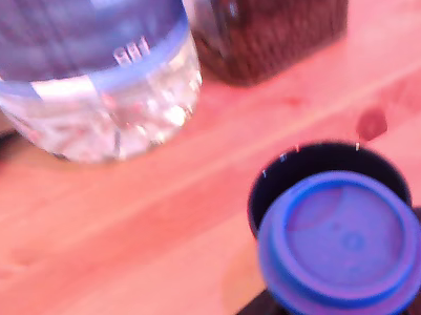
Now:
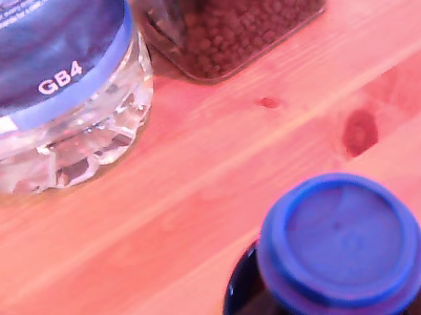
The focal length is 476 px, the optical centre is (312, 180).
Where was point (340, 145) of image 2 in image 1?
[354, 133]
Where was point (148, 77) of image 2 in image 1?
[197, 74]
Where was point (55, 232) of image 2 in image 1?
[110, 191]
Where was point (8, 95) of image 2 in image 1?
[93, 59]
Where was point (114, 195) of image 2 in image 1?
[161, 165]
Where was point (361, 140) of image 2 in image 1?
[372, 129]
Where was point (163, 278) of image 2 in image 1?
[197, 228]
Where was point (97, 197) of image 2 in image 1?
[147, 167]
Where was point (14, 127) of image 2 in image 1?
[92, 89]
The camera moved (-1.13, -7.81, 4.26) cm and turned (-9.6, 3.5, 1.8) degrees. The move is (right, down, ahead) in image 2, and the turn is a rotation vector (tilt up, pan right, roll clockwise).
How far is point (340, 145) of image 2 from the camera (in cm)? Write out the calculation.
In image 1: (354, 133)
Lens distortion: small
Corrected for the turn = (354, 133) rotated by (9.6, -3.5, -1.8) degrees = (323, 50)
Disparity in y = 50 - 145 = -95 px
Pixels from centre = 50 - 180 = -130 px
Depth = (focal length * move down - pixels from centre * move ahead) / disparity = (476 * (-7.81) - (-130) * 4.26) / (-95) = (-3717.56 - (-553.8)) / (-95) = -3163.76 / (-95) = 33.3 cm
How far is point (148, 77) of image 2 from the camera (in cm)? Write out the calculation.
In image 1: (197, 74)
Lens distortion: small
Corrected for the turn = (197, 74) rotated by (9.6, -3.5, -1.8) degrees = (154, -12)
Disparity in y = -12 - 77 = -89 px
Pixels from centre = -12 - 180 = -192 px
Depth = (focal length * move down - pixels from centre * move ahead) / disparity = (476 * (-7.81) - (-192) * 4.26) / (-89) = (-3717.56 - (-817.92)) / (-89) = -2899.64 / (-89) = 32.6 cm
